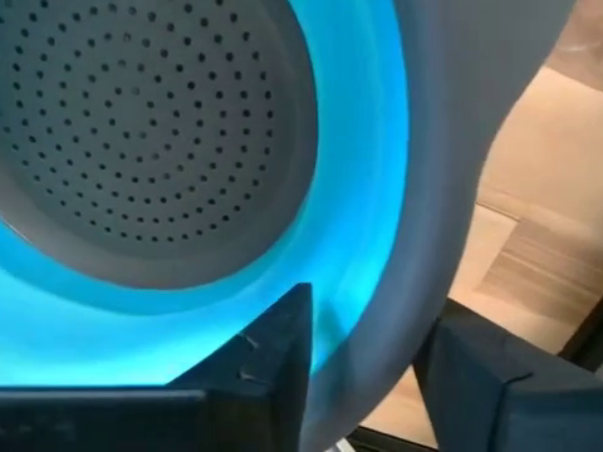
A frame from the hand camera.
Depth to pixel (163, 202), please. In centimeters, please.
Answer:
approx. 16.4 cm
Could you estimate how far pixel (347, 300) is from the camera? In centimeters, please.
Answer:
approx. 9.3 cm
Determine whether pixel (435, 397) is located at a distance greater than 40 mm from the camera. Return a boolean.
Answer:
true
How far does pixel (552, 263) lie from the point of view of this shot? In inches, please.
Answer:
approx. 6.5 in
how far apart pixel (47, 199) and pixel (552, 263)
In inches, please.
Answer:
approx. 8.2 in
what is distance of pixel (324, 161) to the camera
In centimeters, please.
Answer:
approx. 13.0 cm
